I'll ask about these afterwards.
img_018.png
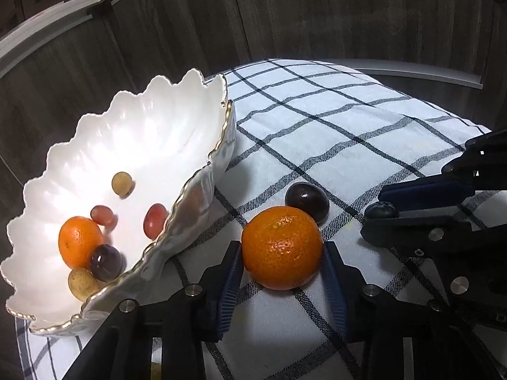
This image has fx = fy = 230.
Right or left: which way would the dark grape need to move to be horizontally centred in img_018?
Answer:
right
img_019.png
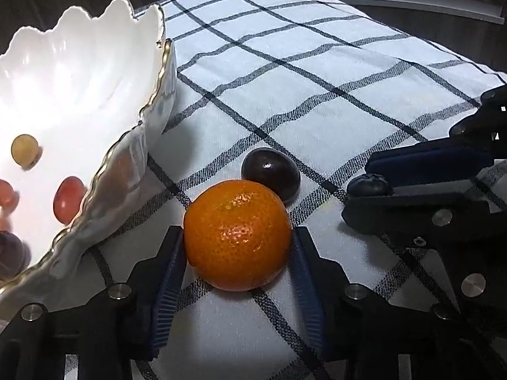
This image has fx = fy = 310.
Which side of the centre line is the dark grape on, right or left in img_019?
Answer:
left
